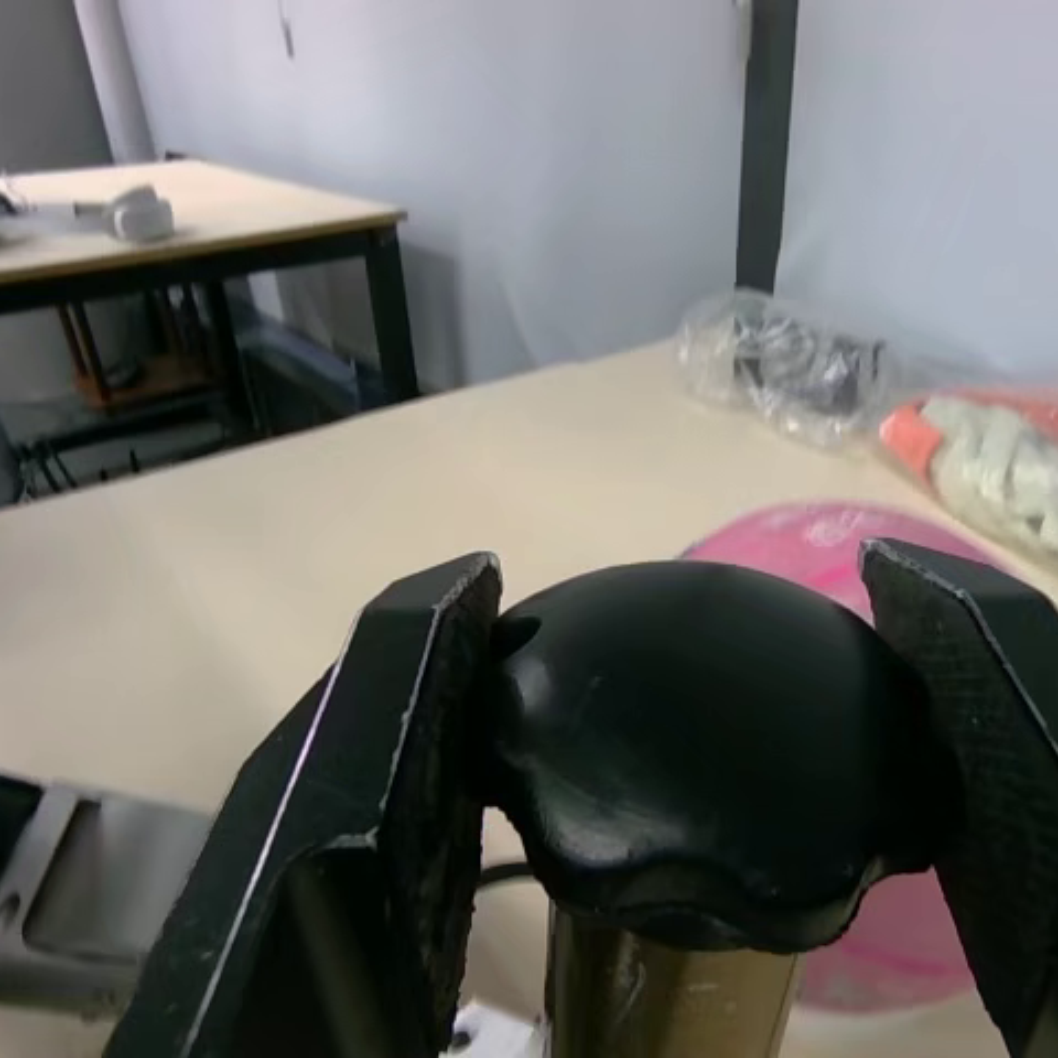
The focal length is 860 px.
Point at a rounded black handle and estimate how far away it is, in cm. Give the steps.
Position in the image: (686, 739)
Edges: (477, 757), (944, 757)
Apparent size = 944 - 477 = 467 px
Real size ≈ 4.2 cm
Depth = focal length * real size / apparent size = 860 * 4.2 / 467 = 7.7 cm
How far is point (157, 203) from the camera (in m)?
1.33
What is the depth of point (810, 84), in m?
0.96
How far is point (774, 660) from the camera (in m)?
0.08
